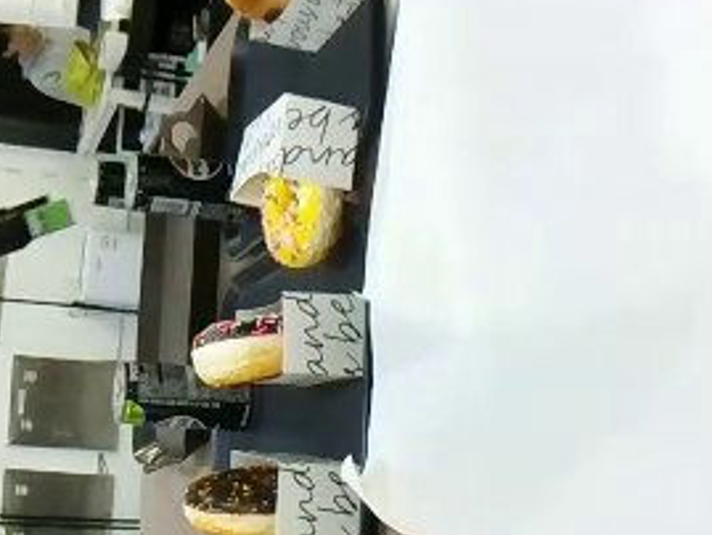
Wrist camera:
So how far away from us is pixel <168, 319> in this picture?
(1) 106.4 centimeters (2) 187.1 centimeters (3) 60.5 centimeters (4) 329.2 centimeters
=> (1)
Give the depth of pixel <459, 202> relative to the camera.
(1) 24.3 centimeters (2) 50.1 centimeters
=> (2)
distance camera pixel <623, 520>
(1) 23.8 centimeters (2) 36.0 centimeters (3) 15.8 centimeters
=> (2)
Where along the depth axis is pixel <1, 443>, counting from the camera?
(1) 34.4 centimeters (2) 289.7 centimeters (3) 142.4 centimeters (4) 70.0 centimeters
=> (2)
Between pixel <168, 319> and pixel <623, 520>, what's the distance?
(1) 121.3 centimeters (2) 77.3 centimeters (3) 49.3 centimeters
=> (2)
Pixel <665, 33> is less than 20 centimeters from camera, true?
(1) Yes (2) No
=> (2)
